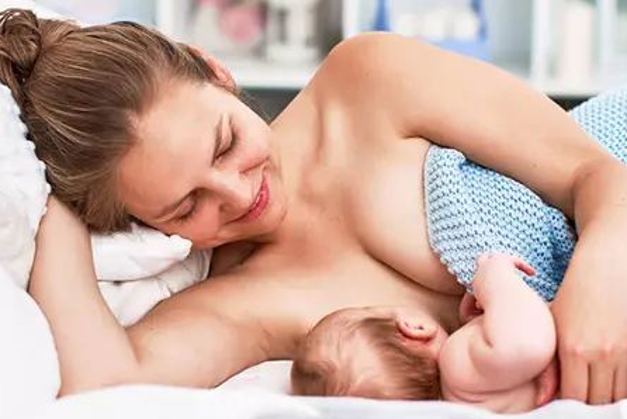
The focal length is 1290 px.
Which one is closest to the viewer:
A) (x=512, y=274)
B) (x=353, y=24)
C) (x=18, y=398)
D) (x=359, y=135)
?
(x=18, y=398)

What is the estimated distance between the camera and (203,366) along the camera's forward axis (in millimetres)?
1403

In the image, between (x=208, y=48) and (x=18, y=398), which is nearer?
(x=18, y=398)

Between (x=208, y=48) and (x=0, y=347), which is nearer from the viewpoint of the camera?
(x=0, y=347)

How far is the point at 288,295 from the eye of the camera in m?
1.50

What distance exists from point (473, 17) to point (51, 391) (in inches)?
89.5

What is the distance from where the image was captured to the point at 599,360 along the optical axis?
1.24 m

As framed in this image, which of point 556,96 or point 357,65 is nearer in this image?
point 357,65

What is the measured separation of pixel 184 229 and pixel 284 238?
0.17m

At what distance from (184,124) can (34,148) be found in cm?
16

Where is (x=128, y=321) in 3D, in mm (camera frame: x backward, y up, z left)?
(-1499, -130, 214)

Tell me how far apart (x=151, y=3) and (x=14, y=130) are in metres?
2.36

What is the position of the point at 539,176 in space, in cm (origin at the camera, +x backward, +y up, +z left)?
(-149, 4, -26)

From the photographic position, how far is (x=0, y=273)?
1206 mm

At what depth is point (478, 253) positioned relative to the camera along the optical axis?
1409 millimetres

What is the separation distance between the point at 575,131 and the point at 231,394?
621mm

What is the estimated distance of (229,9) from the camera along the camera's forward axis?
3.41 metres

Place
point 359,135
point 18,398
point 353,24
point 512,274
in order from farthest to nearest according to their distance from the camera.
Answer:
1. point 353,24
2. point 359,135
3. point 512,274
4. point 18,398

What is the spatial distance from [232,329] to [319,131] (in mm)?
303

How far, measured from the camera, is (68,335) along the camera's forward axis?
130cm

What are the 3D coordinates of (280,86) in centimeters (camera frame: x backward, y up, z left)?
(-319, 30, 8)

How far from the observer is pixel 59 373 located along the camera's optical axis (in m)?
1.23

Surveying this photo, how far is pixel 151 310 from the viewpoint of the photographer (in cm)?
152
